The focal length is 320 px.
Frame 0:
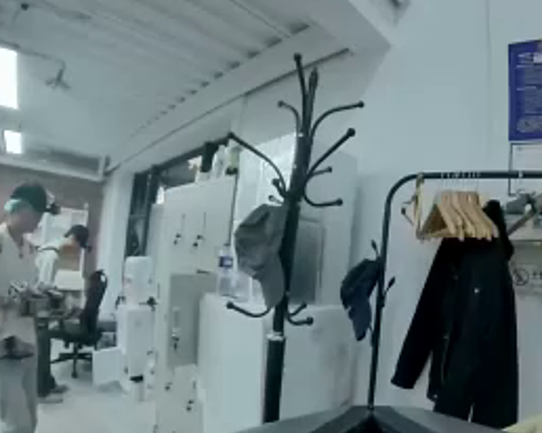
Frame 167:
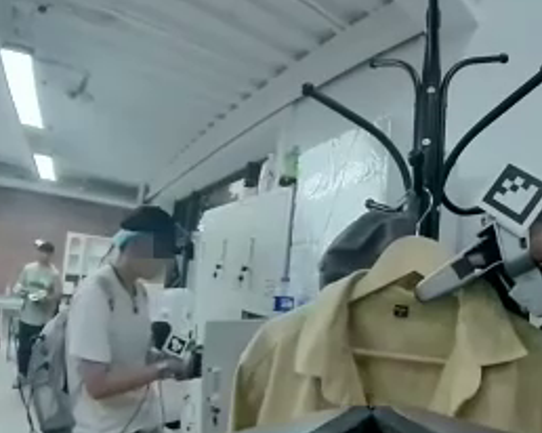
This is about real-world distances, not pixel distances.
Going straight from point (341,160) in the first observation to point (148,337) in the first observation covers 2.60 meters.
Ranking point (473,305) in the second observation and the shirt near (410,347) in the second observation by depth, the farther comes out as the shirt near (410,347) in the second observation.
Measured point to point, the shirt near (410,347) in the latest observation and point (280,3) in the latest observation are 1.83 meters apart.
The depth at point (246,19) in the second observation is 1.78 meters.
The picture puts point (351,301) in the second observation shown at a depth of 0.39 meters.
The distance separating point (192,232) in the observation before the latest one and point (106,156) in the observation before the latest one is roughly 4.08 meters.
